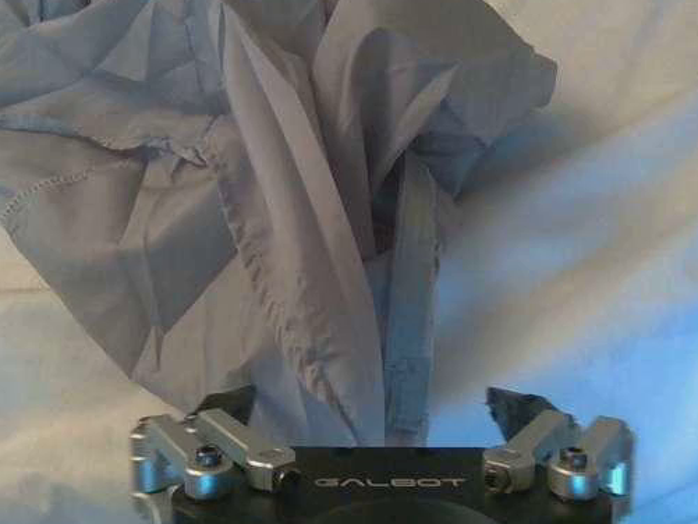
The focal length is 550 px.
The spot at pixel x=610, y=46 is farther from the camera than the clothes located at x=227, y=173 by 4.9 inches.
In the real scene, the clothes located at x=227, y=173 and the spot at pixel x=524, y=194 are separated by 5.9 inches, point to point.
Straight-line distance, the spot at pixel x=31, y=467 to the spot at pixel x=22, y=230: 4.5 inches.
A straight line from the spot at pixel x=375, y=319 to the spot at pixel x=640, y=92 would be 8.6 inches long.
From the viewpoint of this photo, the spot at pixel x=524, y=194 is 11.0 inches away.
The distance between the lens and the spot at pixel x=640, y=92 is 12.5 inches.
